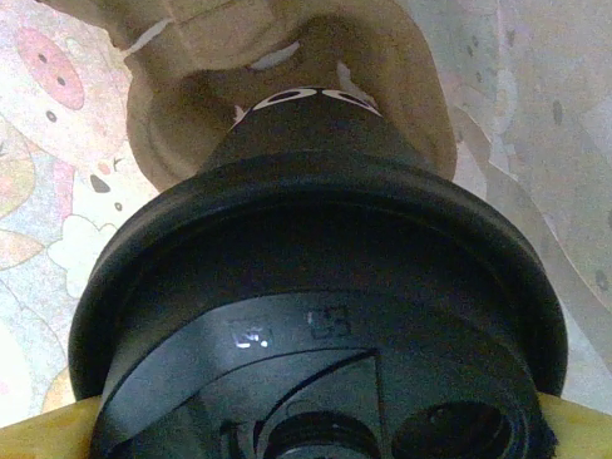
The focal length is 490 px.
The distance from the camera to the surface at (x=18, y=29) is 14.3 cm.
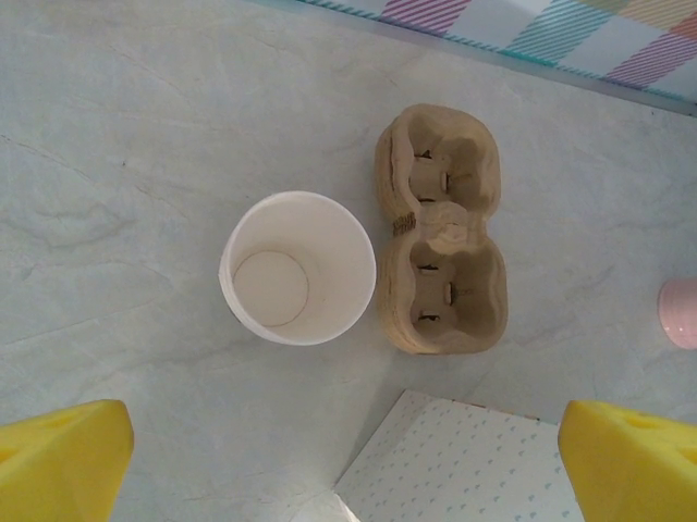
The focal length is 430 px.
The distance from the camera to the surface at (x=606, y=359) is 49.6 cm.
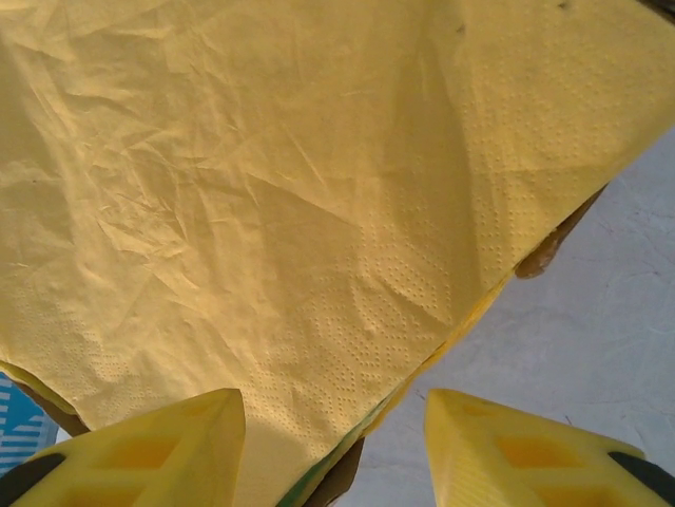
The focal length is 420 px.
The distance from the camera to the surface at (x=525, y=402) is 16.0 cm.
